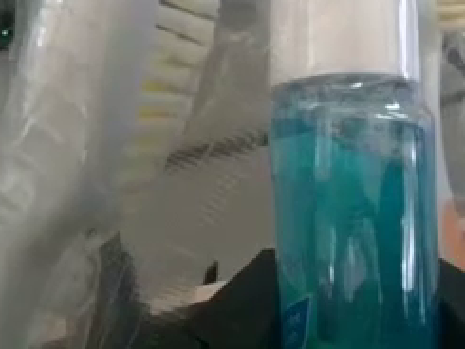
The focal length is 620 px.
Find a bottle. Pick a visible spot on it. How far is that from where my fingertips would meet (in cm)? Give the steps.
Where the fingertips would meet: at (347, 272), depth ~ 11.0 cm
Bottle: at (352, 124), depth ~ 8.4 cm
Forward = object depth - fingertip depth = 8.4 - 11.0 = -2.6 cm
Right of the fingertips ~ -0.2 cm
Down from the fingertips ~ -2.5 cm
Distance = sqrt(forward**2 + right**2 + down**2) = sqrt((-2.6)**2 + (-0.2)**2 + (-2.5)**2) = 3.6 cm
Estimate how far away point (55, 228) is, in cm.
9.6
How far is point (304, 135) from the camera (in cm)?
8.5
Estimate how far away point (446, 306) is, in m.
0.08
